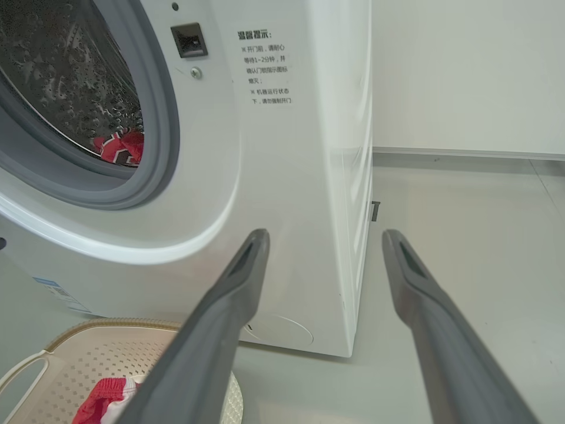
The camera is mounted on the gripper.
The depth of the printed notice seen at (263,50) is 172 mm.
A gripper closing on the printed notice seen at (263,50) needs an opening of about 32 mm.
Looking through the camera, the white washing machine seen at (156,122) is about 237 mm away.
